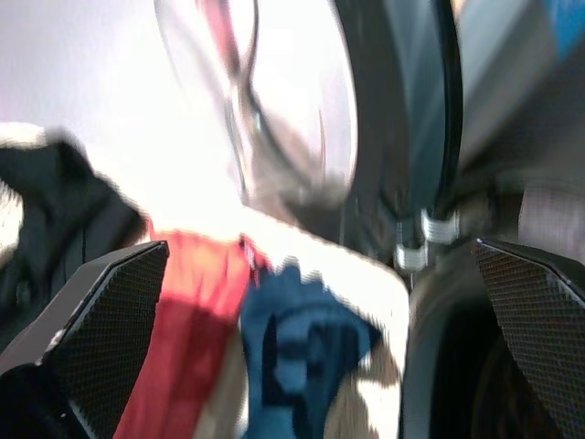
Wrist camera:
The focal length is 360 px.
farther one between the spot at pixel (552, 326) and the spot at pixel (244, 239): spot at pixel (244, 239)
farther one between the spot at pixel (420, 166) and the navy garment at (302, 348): navy garment at (302, 348)
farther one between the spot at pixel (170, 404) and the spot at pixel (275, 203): spot at pixel (275, 203)
